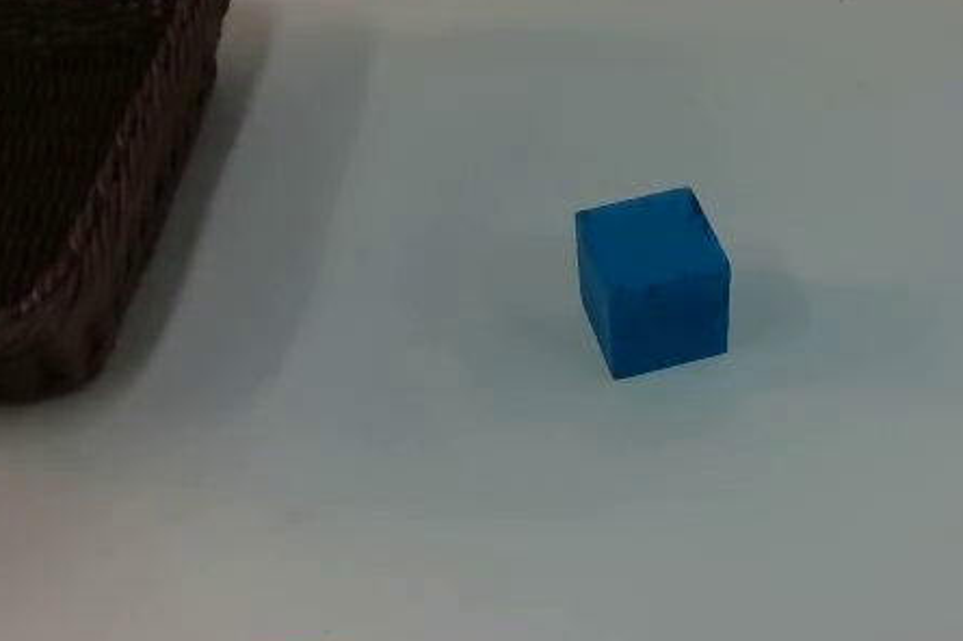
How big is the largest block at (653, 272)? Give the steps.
True span ≈ 6.9 cm
Opposite edges: (636, 198), (675, 367)
Apparent span = √((675 − 636)² + (367 − 198)²) = 173 px
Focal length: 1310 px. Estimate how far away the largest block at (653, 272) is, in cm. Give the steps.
Depth = focal length × true span / apparent span = 1310 × 6.9 / 173 = 52.2 cm
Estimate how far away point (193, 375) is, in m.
0.538
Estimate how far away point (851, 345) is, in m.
0.540
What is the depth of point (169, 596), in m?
0.468
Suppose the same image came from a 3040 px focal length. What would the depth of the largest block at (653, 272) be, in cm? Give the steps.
Depth = focal length × true span / apparent span = 3040 × 6.9 / 173 = 121.2 cm
